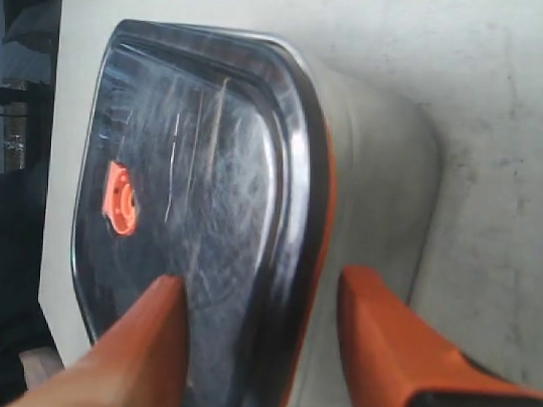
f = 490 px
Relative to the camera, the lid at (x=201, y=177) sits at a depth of 15.4 centimeters.
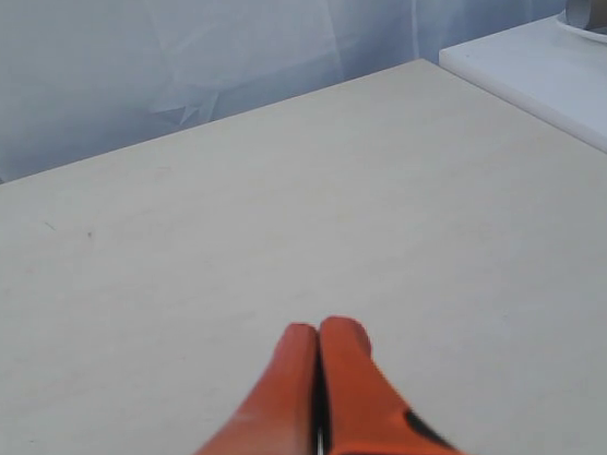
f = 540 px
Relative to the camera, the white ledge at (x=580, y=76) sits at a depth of 56.1 centimeters.
